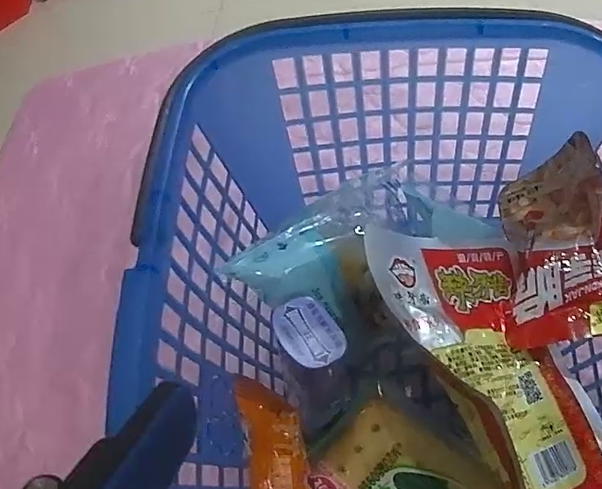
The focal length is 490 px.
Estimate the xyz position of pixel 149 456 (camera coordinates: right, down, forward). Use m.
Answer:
(-0.033, 0.042, 0.089)

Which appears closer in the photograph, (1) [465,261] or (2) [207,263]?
(2) [207,263]

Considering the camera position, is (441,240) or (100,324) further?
(100,324)

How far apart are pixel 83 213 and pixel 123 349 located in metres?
0.22

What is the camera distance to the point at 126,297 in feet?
0.43

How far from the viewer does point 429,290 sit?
178 millimetres

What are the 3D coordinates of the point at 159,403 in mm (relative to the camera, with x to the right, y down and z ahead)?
(-32, 34, 100)

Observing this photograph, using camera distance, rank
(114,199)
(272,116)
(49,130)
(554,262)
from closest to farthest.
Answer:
(554,262) < (272,116) < (114,199) < (49,130)

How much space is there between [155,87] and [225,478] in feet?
1.00

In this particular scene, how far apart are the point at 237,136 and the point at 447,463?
0.15 meters

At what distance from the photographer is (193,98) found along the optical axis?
16.8 cm

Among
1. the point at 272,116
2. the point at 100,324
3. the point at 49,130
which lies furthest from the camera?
the point at 49,130

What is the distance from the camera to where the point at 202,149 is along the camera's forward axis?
17.2 centimetres

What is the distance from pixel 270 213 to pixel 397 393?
0.334 ft

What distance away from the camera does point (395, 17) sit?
0.546 feet

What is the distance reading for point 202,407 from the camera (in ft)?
0.50

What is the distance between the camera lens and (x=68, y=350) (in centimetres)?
26.9

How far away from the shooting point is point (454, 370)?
0.505 feet

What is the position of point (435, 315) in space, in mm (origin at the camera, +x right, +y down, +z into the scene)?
(48, 26, 168)

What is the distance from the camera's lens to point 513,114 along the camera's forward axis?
0.19 meters

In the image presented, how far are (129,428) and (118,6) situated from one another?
147.6 cm

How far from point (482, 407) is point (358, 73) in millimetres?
132

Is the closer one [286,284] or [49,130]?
[286,284]
